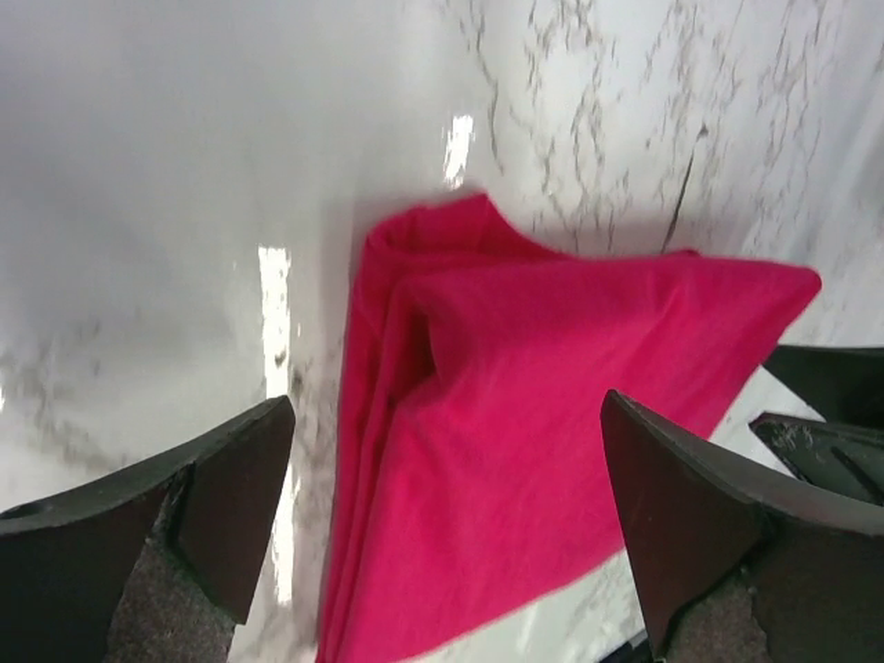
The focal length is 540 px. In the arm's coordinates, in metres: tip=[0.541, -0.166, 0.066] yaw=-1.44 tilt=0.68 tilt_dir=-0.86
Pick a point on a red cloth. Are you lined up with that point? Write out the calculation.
Red cloth: pixel (489, 341)
Where the gripper would land, going straight down: (398, 359)
Offset right in the picture ≈ 0.018 m
Offset up in the picture ≈ 0.011 m
Picture right, in the arm's axes = (cos(yaw), sin(yaw)) = (cos(-1.44), sin(-1.44)) = (0.130, -0.991)
Picture up, in the arm's axes = (-sin(yaw), cos(yaw)) = (0.991, 0.130)
Move = offset right × picture right + offset up × picture up = 0.018 × (0.130, -0.991) + 0.011 × (0.991, 0.130) = (0.013, -0.016) m
Goal = tip + move = (0.541, -0.166) + (0.013, -0.016) = (0.554, -0.182) m
Distance to move = √(0.013² + (-0.016)²) = 0.021 m
Lined up (within 0.02 m)? 0.021 ≥ 0.02, so no
